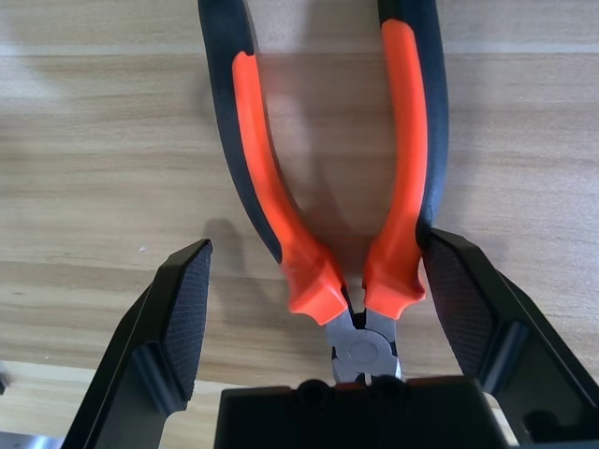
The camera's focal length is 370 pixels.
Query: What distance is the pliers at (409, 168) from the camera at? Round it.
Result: roughly 11 cm
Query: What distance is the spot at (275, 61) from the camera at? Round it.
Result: roughly 11 cm
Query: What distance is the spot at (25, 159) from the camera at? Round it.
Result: roughly 14 cm
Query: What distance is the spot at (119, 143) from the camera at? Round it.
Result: roughly 13 cm
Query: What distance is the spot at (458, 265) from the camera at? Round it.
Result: roughly 10 cm
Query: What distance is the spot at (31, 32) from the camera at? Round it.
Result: roughly 12 cm
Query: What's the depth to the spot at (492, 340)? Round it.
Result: roughly 8 cm
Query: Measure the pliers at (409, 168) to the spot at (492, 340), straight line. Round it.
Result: roughly 5 cm
